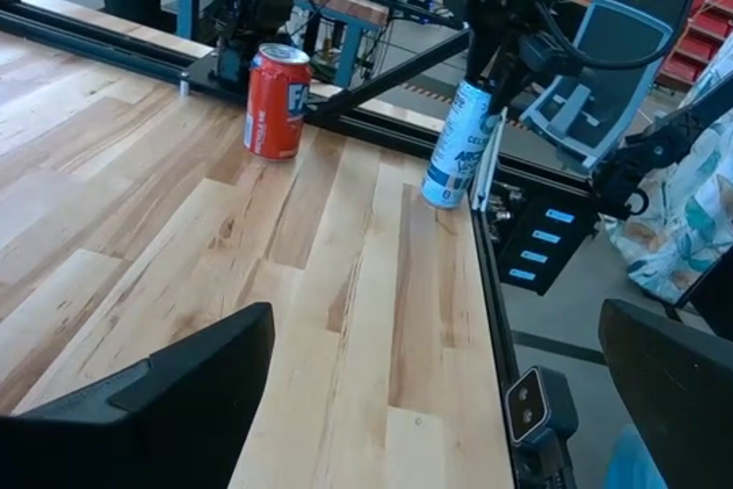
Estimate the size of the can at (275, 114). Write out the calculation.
True size ≈ 12.8 cm
Edge pixels: (272, 159), (282, 46)
Size in the image = √((282 - 272)² + (159 - 46)²) = 113 px
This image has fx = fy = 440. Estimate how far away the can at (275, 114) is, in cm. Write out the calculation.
Depth = focal length · true size / size in the image = 440 · 12.8 / 113 = 49.8 cm
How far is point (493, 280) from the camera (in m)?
0.490
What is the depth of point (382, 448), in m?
0.300
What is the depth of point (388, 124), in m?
0.701
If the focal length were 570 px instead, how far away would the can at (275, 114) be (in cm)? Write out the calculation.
Depth = focal length · true size / size in the image = 570 · 12.8 / 113 = 64.6 cm
